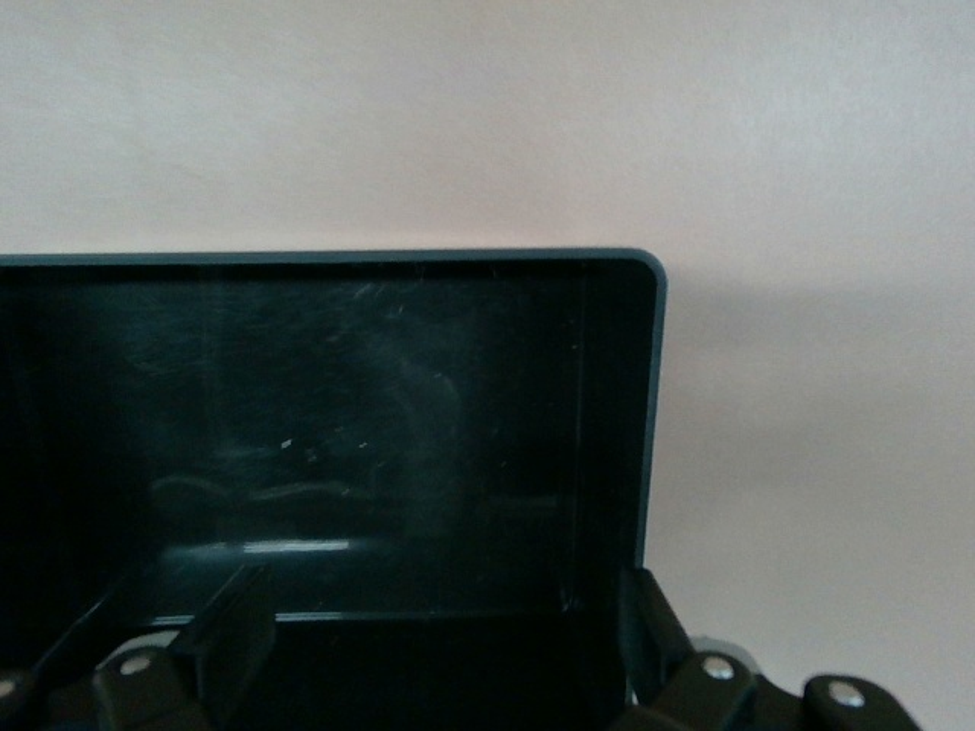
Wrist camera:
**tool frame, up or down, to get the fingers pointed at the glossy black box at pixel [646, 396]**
up

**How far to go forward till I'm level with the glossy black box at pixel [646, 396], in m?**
approx. 0.065 meters

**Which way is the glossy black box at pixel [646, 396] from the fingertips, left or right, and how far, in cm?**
right: 7.0 centimeters

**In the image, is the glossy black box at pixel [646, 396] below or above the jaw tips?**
above

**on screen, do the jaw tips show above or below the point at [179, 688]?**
above

